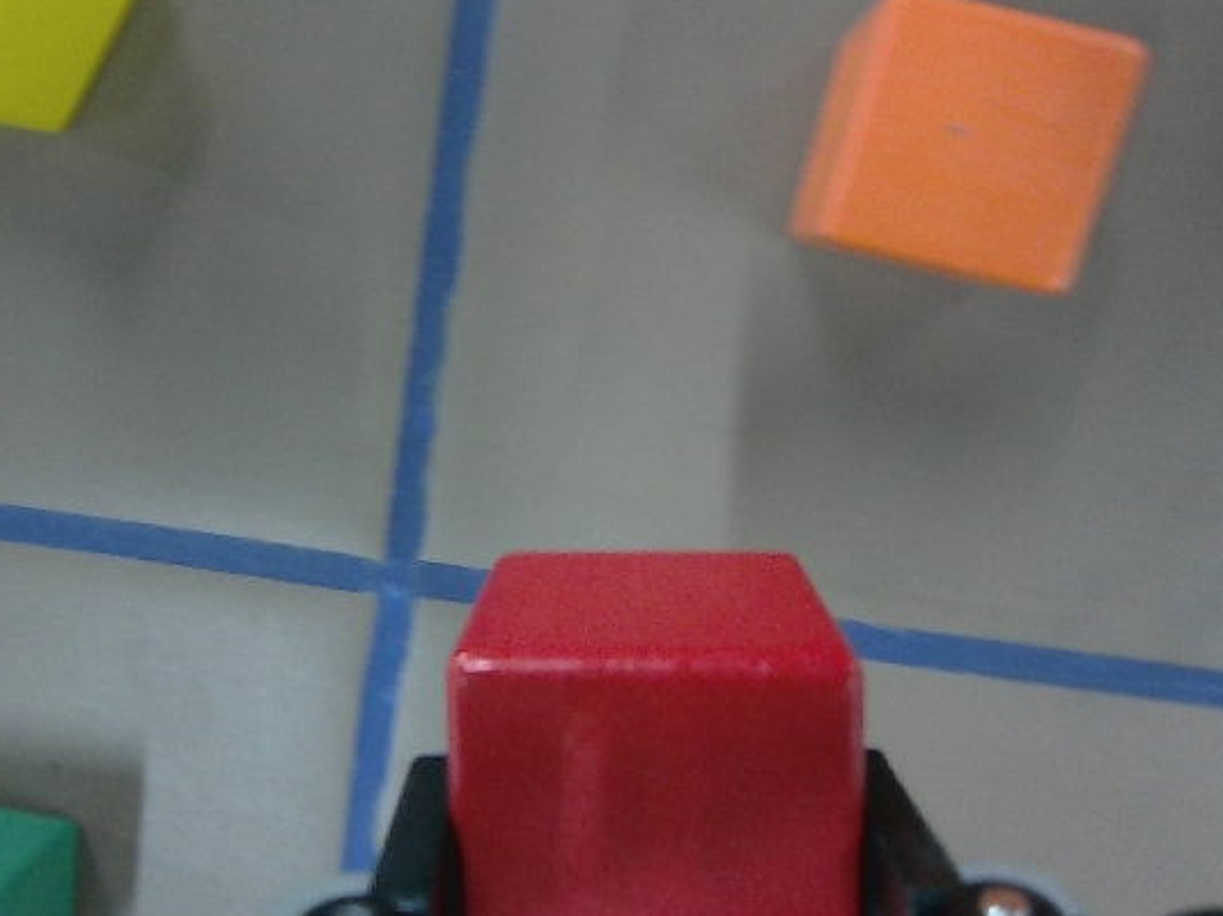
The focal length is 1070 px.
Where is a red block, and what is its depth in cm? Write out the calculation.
Location: (659, 758)
Opposite edges: (450, 764), (861, 764)
Apparent span = 861 − 450 = 411 px
Actual span ≈ 5.0 cm
Distance = focal length × actual span / apparent span = 1070 × 5.0 / 411 = 13.0 cm
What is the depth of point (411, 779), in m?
0.146
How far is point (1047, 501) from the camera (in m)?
0.261
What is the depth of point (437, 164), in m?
0.258
